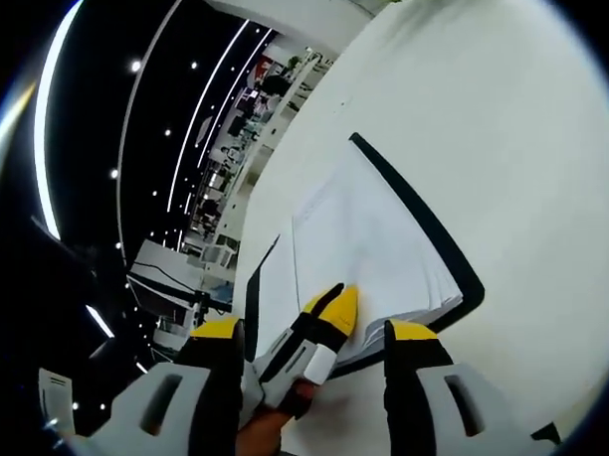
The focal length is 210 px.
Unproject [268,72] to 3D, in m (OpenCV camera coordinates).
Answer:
(-1.140, -4.780, 5.066)

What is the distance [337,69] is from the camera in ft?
2.17

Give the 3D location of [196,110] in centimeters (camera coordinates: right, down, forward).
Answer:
(-260.4, -282.8, 399.7)

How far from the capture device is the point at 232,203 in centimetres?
279.3

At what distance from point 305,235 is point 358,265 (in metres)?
0.14

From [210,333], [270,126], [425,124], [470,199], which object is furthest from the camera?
[270,126]

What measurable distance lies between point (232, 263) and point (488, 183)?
11.772 feet

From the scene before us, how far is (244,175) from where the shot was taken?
265.6 cm

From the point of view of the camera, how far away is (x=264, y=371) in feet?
0.52

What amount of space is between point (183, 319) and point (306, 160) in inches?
27.47

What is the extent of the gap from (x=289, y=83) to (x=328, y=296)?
459.4 cm

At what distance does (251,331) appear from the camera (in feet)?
1.42

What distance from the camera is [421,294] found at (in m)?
0.13

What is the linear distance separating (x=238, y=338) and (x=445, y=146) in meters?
0.23

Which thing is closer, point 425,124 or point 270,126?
point 425,124

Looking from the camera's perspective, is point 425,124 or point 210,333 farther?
point 425,124

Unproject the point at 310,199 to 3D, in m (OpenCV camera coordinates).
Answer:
(0.011, -0.051, 0.366)

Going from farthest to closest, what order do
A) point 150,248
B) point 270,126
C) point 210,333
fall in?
point 150,248
point 270,126
point 210,333

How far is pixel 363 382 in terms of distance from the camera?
0.14 metres

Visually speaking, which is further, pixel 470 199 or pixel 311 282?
pixel 311 282

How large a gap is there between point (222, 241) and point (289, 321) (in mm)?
3264

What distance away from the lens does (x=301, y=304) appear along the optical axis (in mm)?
270

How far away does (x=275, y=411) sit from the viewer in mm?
112
